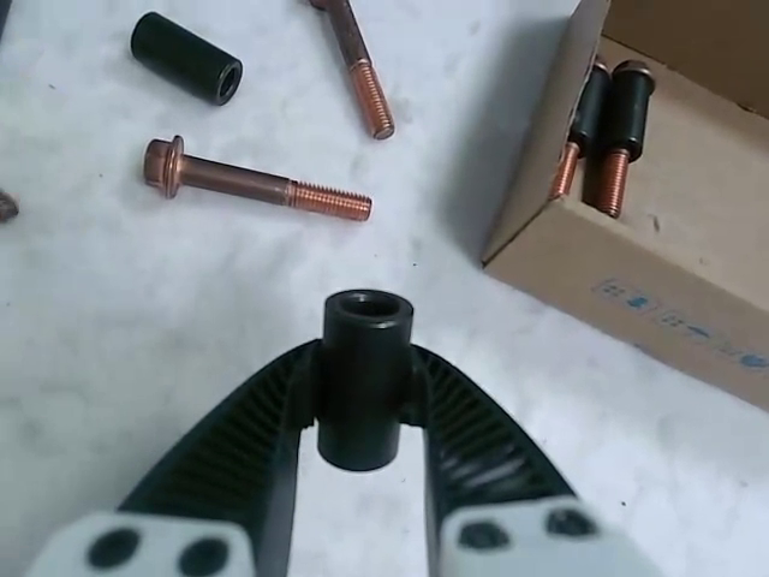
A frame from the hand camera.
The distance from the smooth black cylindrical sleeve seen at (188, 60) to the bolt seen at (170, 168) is 43 mm.
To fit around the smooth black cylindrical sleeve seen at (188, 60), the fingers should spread 17 mm.
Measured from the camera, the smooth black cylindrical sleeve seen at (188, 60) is 182 mm away.
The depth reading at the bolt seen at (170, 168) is 165 mm.
